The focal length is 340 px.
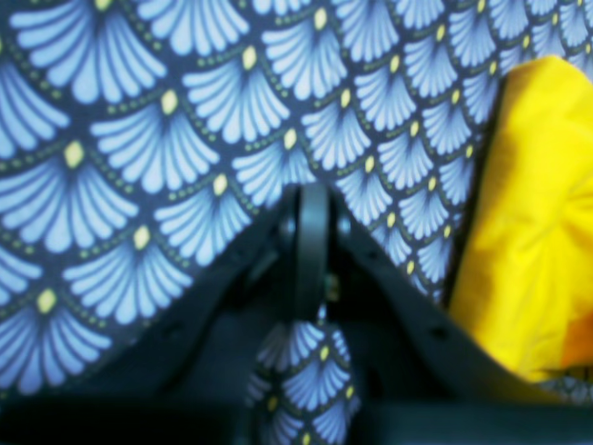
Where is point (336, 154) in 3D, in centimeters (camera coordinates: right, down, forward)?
(1.5, -2.5, 12.5)

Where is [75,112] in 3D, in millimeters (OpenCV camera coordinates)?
(-58, -29, 88)

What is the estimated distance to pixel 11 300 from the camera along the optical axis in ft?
0.291

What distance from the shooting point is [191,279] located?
4.29 inches

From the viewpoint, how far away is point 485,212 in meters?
0.152

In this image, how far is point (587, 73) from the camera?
19.4 cm

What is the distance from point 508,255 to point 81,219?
0.160 meters

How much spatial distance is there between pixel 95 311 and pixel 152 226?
0.029 metres

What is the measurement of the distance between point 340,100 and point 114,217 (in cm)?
8.4

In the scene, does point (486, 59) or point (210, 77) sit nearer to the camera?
point (210, 77)

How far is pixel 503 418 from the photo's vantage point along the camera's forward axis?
0.130ft

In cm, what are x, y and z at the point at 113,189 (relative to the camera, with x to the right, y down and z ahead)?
(-5.1, -0.9, 9.5)

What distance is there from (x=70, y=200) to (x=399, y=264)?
125mm

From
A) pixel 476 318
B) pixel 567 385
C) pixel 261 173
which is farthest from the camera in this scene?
pixel 567 385

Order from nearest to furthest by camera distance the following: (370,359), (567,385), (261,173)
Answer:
1. (370,359)
2. (261,173)
3. (567,385)

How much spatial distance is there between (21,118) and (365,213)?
112 millimetres

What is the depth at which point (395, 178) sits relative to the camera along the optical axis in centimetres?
14.0

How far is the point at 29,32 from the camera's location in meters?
0.082

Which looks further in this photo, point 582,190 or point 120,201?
point 582,190

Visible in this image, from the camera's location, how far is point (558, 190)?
0.471ft

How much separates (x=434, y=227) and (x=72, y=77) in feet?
0.479

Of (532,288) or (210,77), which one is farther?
(532,288)

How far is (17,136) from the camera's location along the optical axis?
84 millimetres
